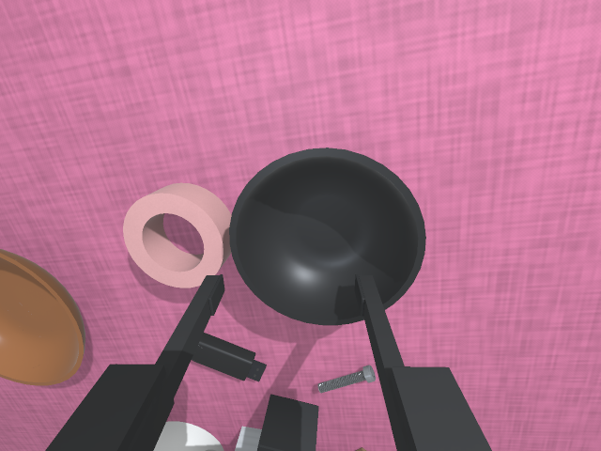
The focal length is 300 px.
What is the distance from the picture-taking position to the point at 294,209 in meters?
0.15

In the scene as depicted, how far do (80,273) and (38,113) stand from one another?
0.311ft

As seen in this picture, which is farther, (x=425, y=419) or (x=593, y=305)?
(x=593, y=305)

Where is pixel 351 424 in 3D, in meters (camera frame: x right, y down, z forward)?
(0.036, 0.139, 0.207)

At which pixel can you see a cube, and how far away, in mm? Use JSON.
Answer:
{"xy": [289, 426], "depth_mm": 187}

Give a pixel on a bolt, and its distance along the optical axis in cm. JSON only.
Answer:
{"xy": [348, 380], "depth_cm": 18.3}

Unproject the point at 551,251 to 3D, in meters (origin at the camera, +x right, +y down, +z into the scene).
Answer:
(0.122, 0.013, 0.143)

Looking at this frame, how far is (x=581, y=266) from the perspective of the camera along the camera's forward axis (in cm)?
14.4

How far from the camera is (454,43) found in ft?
0.38

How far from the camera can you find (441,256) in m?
0.15

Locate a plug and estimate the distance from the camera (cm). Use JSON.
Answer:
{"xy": [228, 358], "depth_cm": 18.4}

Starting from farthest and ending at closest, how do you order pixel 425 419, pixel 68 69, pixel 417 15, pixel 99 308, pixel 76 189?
pixel 99 308, pixel 76 189, pixel 68 69, pixel 417 15, pixel 425 419

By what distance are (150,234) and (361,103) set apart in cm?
12.2

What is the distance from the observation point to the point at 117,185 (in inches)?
6.25

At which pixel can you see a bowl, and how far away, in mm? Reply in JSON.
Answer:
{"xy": [326, 234], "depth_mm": 150}

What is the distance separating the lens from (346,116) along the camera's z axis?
0.13 m

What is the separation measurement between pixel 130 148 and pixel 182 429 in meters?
0.21

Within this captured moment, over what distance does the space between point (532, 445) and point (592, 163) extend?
7.31 inches

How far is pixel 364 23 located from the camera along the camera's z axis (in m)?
0.12

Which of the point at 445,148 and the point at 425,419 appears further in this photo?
the point at 445,148

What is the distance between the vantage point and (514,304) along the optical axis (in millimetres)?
157
